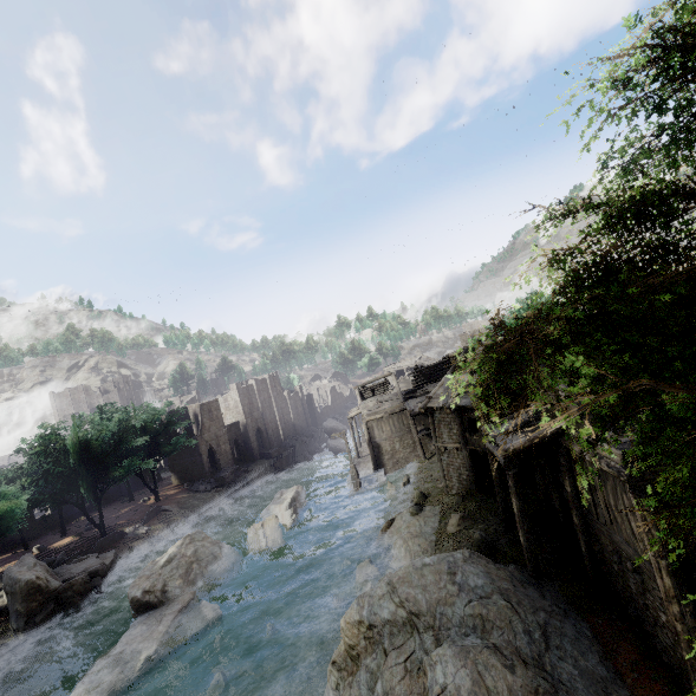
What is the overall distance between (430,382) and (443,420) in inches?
925

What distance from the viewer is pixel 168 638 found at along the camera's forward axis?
1961 centimetres

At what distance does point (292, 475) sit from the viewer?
50826 mm

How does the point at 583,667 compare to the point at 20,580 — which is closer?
the point at 583,667

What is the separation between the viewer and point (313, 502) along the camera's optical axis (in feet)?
117

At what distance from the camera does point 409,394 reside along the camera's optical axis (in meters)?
47.6

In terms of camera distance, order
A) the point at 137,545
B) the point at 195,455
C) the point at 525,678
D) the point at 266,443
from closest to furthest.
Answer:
the point at 525,678 < the point at 137,545 < the point at 195,455 < the point at 266,443

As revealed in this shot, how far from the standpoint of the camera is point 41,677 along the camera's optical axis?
19.6 meters

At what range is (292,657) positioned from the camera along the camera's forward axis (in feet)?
57.0

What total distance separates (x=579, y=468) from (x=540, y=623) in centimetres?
778

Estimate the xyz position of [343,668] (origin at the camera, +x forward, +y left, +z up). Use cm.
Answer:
(1342, 19, -1135)

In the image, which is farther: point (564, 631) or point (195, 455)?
point (195, 455)

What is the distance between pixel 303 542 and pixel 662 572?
2518 cm

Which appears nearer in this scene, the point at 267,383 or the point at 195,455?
the point at 195,455

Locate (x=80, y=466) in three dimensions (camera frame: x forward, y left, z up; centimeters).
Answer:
(3263, 2341, -1057)

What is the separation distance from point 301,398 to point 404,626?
218 feet

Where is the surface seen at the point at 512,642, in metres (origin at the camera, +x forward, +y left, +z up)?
(10.77, -4.57, -8.29)

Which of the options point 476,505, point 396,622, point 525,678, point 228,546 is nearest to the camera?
point 525,678

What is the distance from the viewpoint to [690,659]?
29.2 ft

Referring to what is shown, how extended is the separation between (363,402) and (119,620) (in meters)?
27.8

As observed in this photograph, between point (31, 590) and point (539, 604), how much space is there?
1151 inches

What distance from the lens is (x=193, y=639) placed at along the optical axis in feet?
67.6

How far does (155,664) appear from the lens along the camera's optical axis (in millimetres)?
18933
